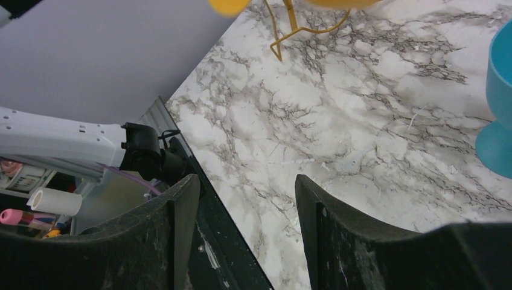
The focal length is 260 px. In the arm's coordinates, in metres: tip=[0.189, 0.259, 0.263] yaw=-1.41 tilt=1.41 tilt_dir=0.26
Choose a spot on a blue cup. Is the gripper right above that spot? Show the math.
Blue cup: pixel (495, 136)
Spot straight below the gripper: (358, 242)
Error right in the image ≈ 0.173 m
Error up in the image ≈ 0.098 m
Image right, in the arm's axes = (cos(yaw), sin(yaw)) = (cos(-1.41), sin(-1.41)) = (0.160, -0.987)
Image up, in the arm's axes = (-sin(yaw), cos(yaw)) = (0.987, 0.160)
Move = error right × image right + error up × image up = 0.173 × (0.160, -0.987) + 0.098 × (0.987, 0.160) = (0.124, -0.155) m
Goal = tip + move = (0.189, 0.259) + (0.124, -0.155) = (0.313, 0.104) m
Length of the move = √(0.124² + (-0.155)²) = 0.198 m
Lined up (within 0.02 m)? 0.198 ≥ 0.02, so no
